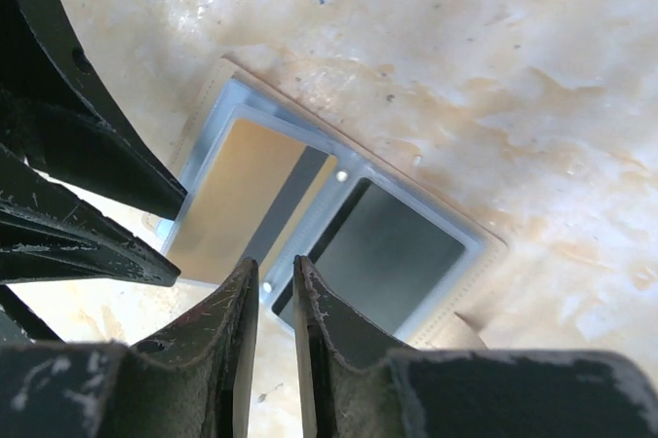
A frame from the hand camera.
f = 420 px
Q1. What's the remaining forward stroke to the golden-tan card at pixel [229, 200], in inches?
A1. around 2.4 inches

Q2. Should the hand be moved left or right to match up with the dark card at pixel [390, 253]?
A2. right

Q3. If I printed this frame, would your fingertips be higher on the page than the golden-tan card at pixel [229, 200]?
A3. no

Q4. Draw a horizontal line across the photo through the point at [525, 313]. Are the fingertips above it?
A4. yes

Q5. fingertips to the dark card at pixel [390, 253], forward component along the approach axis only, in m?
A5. around 0.033 meters

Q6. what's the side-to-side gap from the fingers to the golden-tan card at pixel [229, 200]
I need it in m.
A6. left 0.025 meters

